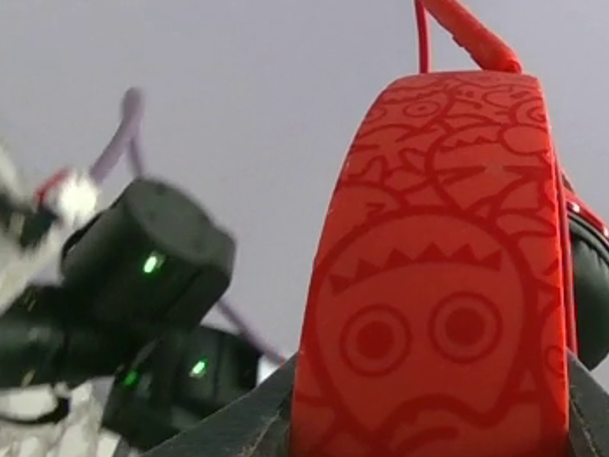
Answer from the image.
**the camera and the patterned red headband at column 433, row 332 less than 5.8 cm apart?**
No

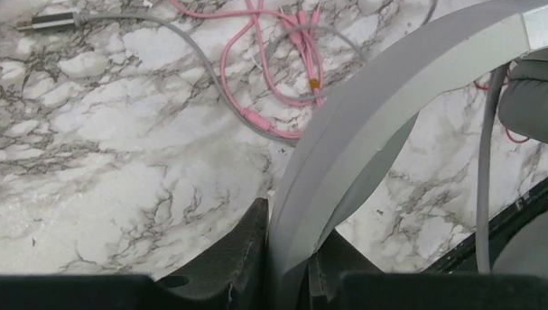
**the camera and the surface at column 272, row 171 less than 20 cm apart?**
No

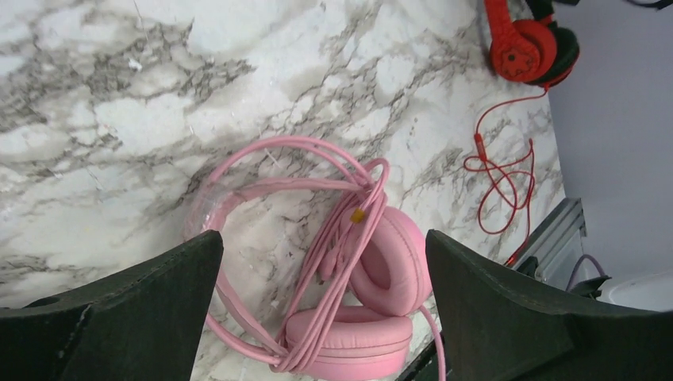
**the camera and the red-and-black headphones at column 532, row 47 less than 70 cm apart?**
Yes

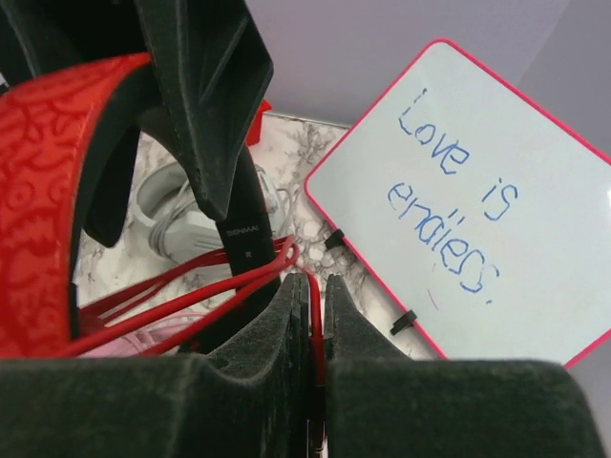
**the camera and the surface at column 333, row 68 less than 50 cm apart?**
No

